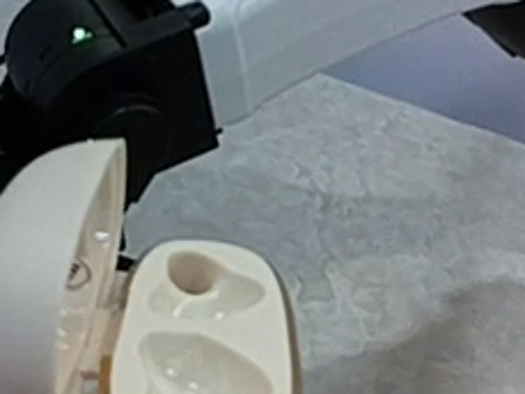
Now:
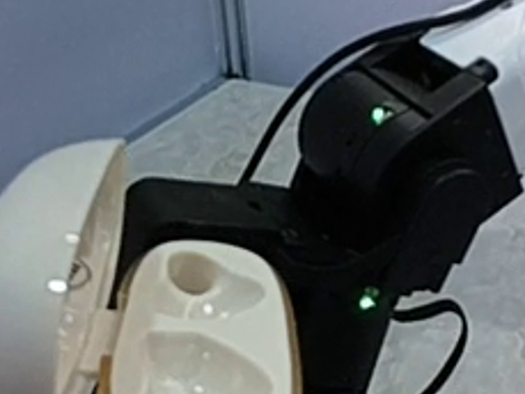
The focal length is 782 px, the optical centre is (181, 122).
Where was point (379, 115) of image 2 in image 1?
moved
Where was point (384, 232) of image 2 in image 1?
moved
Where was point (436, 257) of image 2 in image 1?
moved
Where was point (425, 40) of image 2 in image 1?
moved
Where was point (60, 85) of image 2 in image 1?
out of view
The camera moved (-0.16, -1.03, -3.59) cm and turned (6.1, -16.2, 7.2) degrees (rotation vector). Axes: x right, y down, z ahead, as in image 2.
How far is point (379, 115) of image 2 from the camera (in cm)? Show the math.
In image 1: it moved, so can't triangulate
Estimated depth ≈ 28.6 cm
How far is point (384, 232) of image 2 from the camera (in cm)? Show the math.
In image 1: it moved, so can't triangulate
Estimated depth ≈ 28.5 cm
